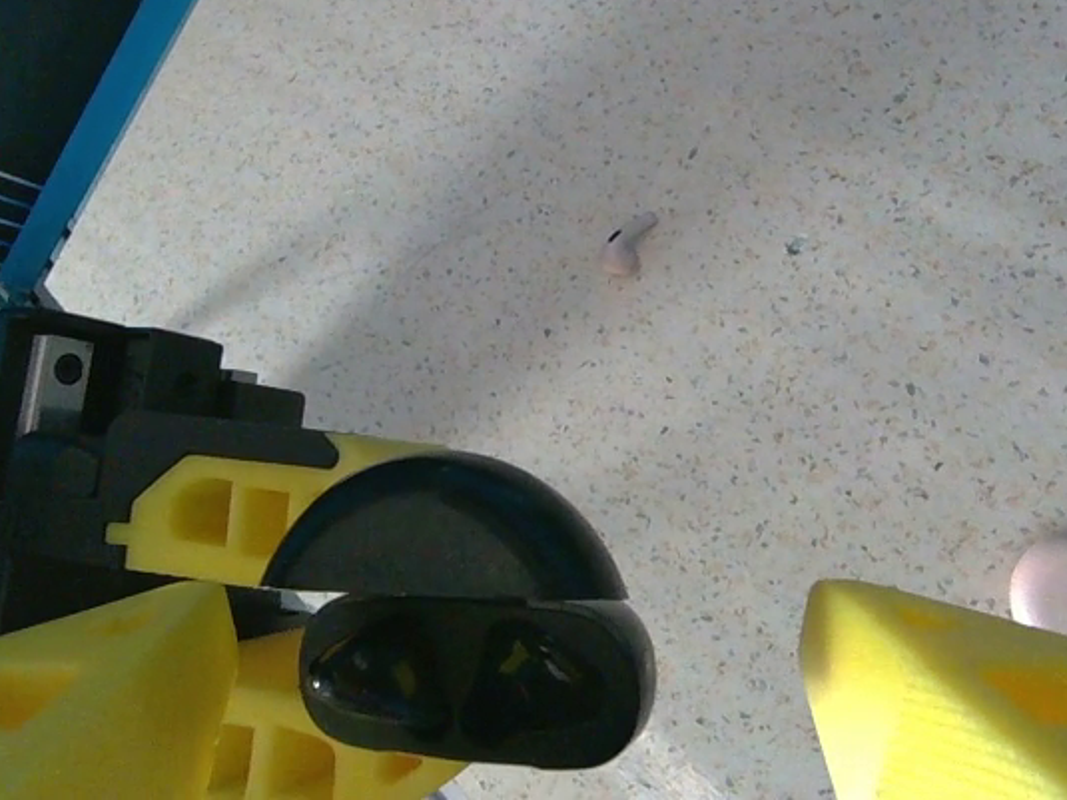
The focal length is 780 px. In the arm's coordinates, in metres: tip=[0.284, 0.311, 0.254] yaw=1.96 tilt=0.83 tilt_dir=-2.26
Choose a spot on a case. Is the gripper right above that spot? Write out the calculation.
Case: at (461, 671)
Where the gripper would land: (526, 616)
Offset right in the picture ≈ -0.010 m
Offset up in the picture ≈ -0.008 m
Picture right, in the arm's axes = (cos(yaw), sin(yaw)) = (cos(1.96), sin(1.96)) = (-0.379, 0.925)
Picture up, in the arm's axes = (-sin(yaw), cos(yaw)) = (-0.925, -0.379)
Move = offset right × picture right + offset up × picture up = -0.010 × (-0.379, 0.925) + (-0.008) × (-0.925, -0.379) = (0.011, -0.006) m
New position = tip + move = (0.284, 0.311) + (0.011, -0.006) = (0.295, 0.305) m
Length of the move = √(0.011² + (-0.006)²) = 0.013 m
Lined up (within 0.02 m)? 0.013 < 0.02, so yes
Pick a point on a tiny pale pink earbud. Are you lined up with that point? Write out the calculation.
Tiny pale pink earbud: at (625, 246)
Where the gripper would land: (526, 616)
Offset right in the picture ≈ -0.062 m, ignoring height (the point only appears right of the landing spot because of the viewpoint)
Offset up in the picture ≈ 0.133 m
Picture right, in the arm's axes = (cos(yaw), sin(yaw)) = (cos(1.96), sin(1.96)) = (-0.379, 0.925)
Picture up, in the arm's axes = (-sin(yaw), cos(yaw)) = (-0.925, -0.379)
Move = offset right × picture right + offset up × picture up = -0.062 × (-0.379, 0.925) + 0.133 × (-0.925, -0.379) = (-0.100, -0.108) m
New position = tip + move = (0.284, 0.311) + (-0.100, -0.108) = (0.184, 0.203) m
Length of the move = √((-0.100)² + (-0.108)²) = 0.147 m
Lined up (within 0.02 m)? 0.147 ≥ 0.02, so no
